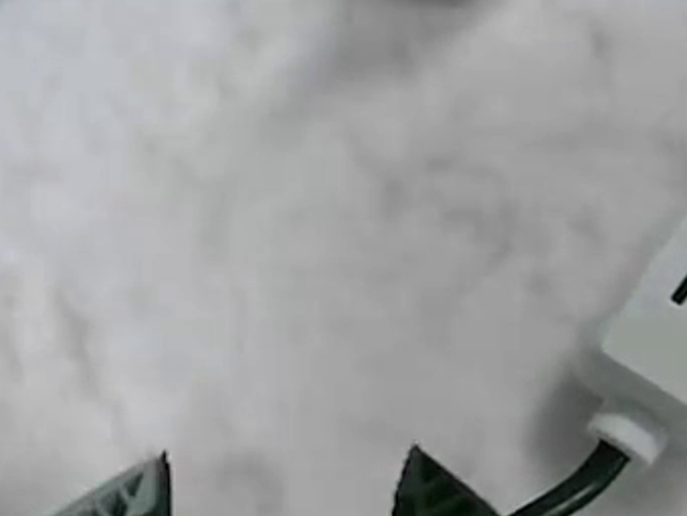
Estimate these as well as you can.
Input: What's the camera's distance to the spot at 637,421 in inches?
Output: 5.9 inches
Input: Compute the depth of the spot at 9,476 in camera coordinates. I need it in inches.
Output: 6.8 inches
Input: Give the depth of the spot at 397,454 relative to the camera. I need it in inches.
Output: 6.5 inches
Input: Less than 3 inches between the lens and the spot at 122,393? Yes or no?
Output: no
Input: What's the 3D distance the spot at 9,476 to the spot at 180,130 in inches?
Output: 3.1 inches
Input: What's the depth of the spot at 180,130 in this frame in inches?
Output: 7.6 inches
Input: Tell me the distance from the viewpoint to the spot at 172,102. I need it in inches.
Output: 7.7 inches
